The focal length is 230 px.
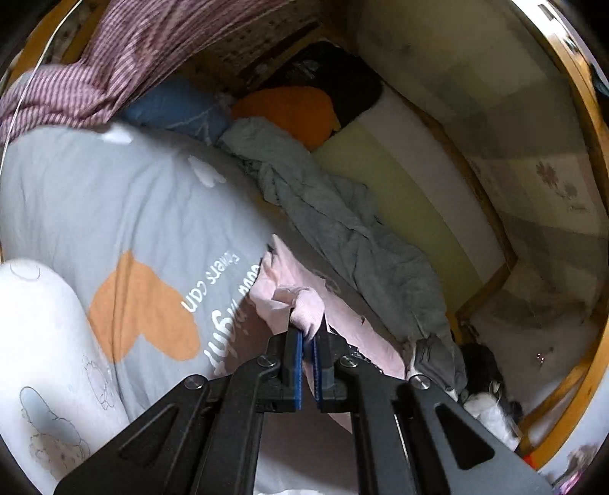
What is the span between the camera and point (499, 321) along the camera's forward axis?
1027 mm

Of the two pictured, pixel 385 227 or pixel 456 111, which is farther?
pixel 385 227

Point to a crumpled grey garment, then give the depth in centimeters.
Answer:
(343, 229), 85.7 centimeters

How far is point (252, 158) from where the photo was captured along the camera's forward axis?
2.341ft

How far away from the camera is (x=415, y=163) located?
1.15 metres

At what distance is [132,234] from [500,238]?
1824 mm

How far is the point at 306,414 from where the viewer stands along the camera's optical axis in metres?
0.23

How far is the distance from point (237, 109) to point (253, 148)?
393 millimetres

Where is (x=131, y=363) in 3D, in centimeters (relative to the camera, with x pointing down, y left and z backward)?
(9.0, 14.1, -13.8)

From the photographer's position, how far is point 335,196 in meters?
0.90

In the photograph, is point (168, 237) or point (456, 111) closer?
point (168, 237)

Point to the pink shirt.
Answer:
(305,304)

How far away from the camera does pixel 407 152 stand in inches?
44.89

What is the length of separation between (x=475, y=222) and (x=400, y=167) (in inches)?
24.82

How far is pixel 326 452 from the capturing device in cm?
20.0

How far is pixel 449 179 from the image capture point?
1.15 m

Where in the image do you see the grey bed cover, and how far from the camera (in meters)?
(113,197), 0.206 meters

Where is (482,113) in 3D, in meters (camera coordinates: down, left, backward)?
(-0.524, -0.664, -0.557)

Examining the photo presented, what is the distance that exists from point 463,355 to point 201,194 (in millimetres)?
1339

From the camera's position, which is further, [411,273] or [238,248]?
[411,273]
